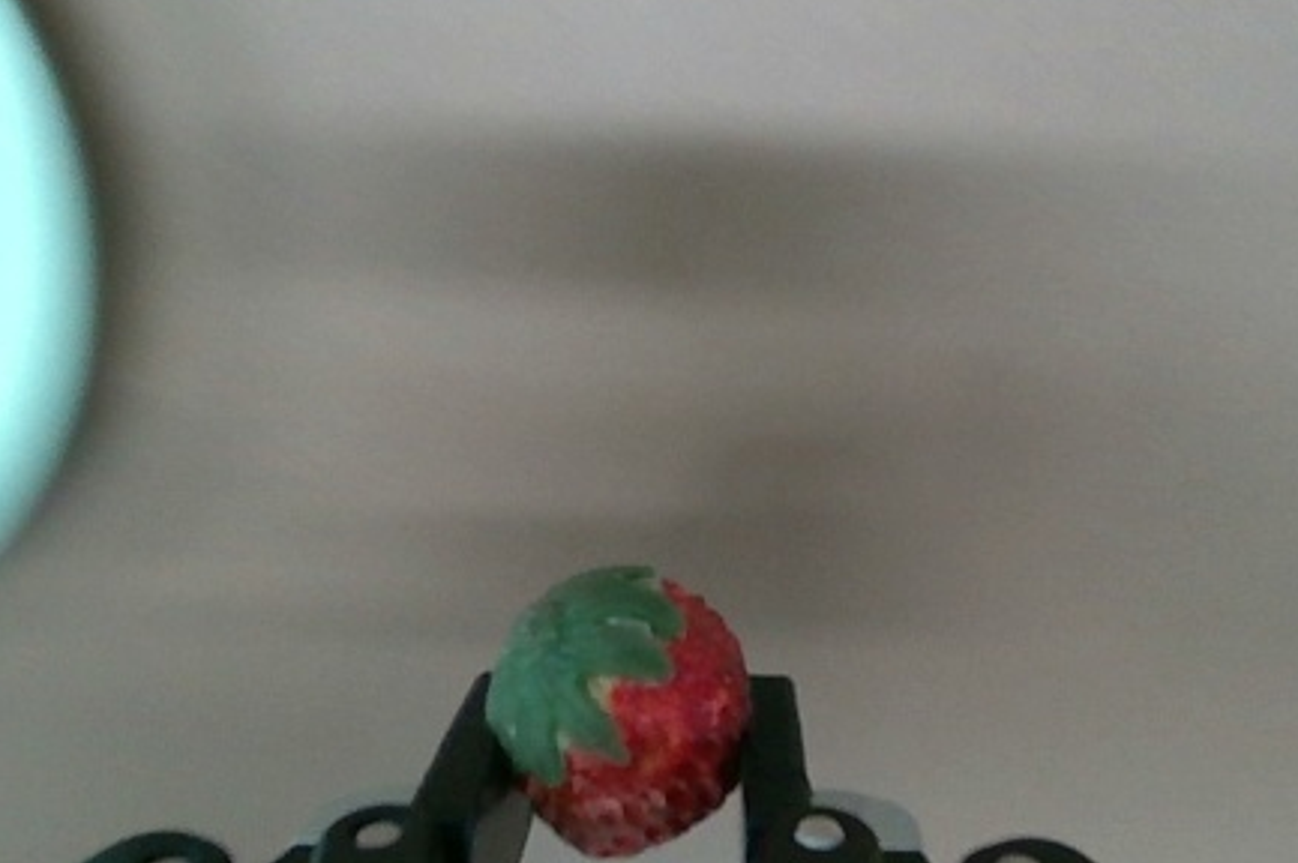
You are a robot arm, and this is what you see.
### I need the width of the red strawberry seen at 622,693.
Approx. 3.1 centimeters.

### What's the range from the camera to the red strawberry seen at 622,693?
Approx. 13.1 centimeters.

